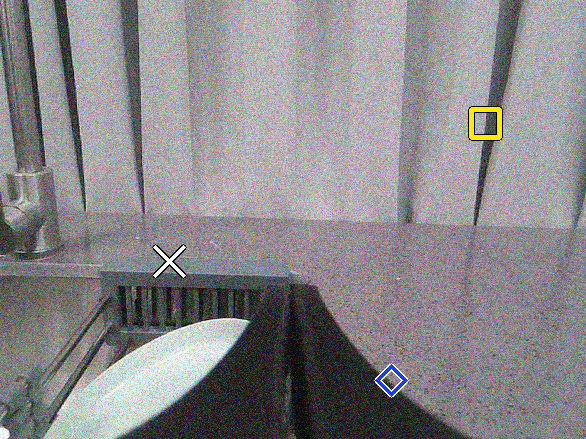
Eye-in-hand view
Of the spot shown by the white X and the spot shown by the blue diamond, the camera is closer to the spot shown by the blue diamond.
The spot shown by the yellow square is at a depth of 24.1 in.
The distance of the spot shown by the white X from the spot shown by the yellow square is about 17.7 in.
